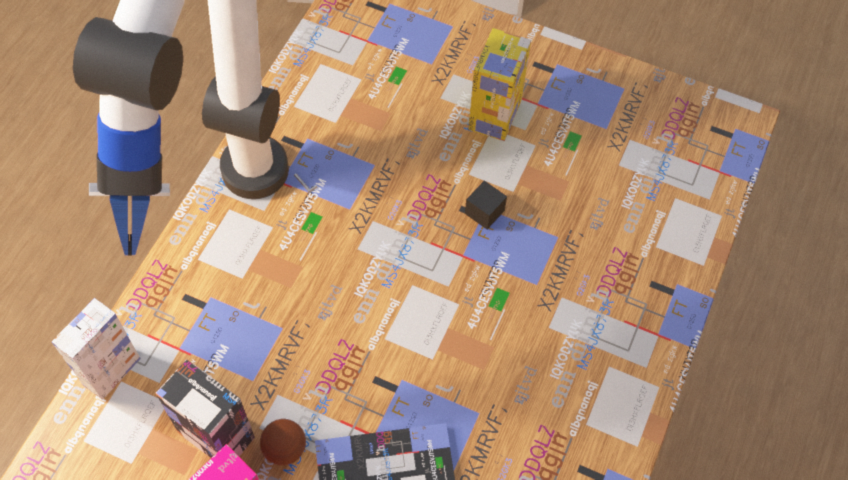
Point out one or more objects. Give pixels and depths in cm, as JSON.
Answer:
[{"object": "ball", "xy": [282, 442], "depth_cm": 151.8}, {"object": "box", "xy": [205, 411], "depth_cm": 143.2}]

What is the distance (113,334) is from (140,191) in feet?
0.998

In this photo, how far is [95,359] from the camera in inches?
59.96

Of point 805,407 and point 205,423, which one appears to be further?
point 805,407

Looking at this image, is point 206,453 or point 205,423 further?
point 206,453

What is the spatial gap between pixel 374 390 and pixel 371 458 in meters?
0.110

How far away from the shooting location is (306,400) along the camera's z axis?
1617 millimetres

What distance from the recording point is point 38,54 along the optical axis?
291.5 cm

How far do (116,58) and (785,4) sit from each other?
2.362 metres

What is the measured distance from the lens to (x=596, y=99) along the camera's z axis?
189.6cm

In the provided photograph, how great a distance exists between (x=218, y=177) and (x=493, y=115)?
474 mm

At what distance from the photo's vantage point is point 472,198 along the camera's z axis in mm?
1738

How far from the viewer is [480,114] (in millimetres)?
1808

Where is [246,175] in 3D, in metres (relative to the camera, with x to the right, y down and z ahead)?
(-0.292, -0.106, 1.761)

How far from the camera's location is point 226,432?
1.469 metres

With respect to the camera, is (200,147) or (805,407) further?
(200,147)

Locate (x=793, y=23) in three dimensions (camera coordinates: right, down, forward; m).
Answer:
(1.041, -0.610, 3.016)

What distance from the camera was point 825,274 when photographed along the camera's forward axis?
263.3 cm
